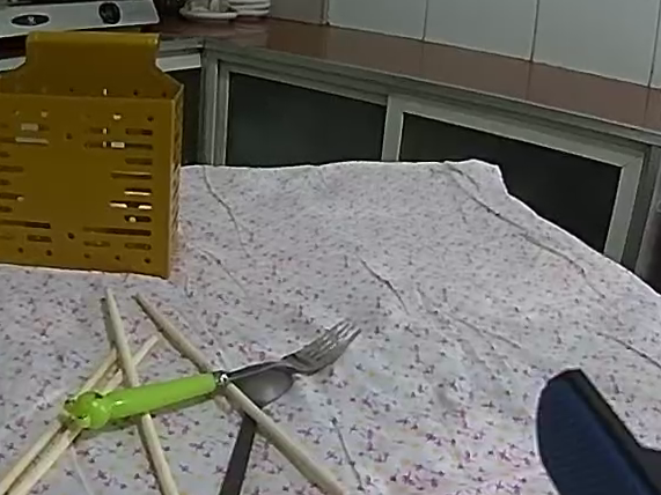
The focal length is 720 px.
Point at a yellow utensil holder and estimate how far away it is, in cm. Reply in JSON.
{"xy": [78, 135], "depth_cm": 48.9}
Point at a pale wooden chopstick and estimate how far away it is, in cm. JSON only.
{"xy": [271, 428], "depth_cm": 34.3}
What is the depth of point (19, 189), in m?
0.500
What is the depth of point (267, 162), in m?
1.707
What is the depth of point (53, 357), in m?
0.404
